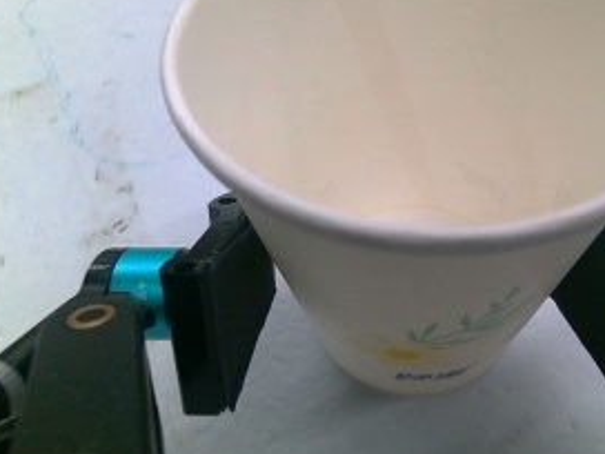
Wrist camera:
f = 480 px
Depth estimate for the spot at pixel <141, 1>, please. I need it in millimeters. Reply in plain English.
Roughly 252 millimeters.
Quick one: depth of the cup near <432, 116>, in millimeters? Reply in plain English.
It's about 95 millimeters away.
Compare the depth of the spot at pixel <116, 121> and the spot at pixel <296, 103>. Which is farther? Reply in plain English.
Looks like the spot at pixel <116, 121>.
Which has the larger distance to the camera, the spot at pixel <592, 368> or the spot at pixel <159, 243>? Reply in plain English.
That's the spot at pixel <159, 243>.
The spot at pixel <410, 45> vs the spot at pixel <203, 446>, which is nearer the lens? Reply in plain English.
That would be the spot at pixel <410, 45>.
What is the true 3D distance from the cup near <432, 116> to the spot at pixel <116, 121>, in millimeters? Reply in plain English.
roughly 140 millimeters
